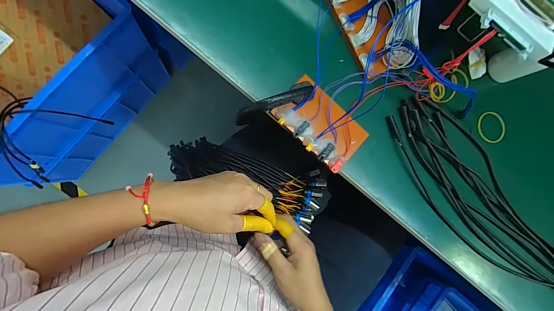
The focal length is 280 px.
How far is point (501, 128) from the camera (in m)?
0.41
